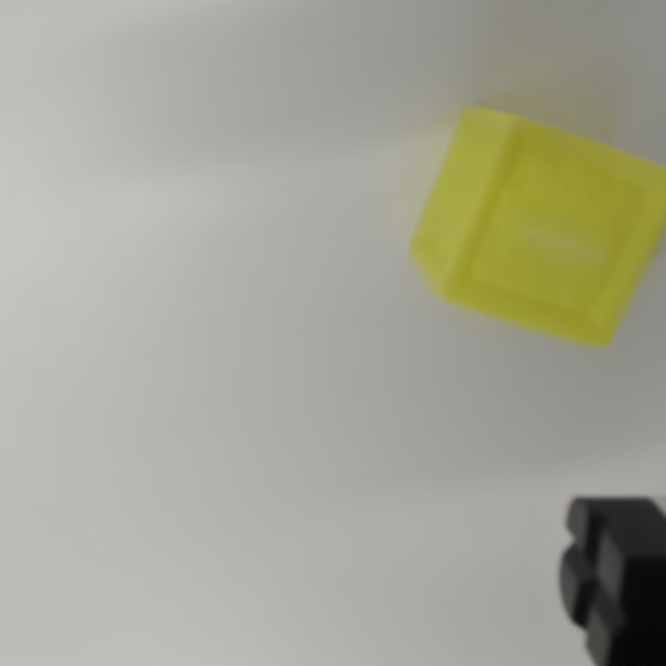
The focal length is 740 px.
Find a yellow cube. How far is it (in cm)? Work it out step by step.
Location: (542, 223)
Edge pixels: (435, 188), (644, 265)
Span in pixels = sqrt((644 - 435)**2 + (265 - 188)**2) = 223 px
Real span ~ 6.8 cm
Distance = focal length * real span / span in pixels = 740 * 6.8 / 223 = 22.6 cm
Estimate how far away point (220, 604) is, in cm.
31.1
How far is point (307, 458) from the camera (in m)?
0.29
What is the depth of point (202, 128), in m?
0.25
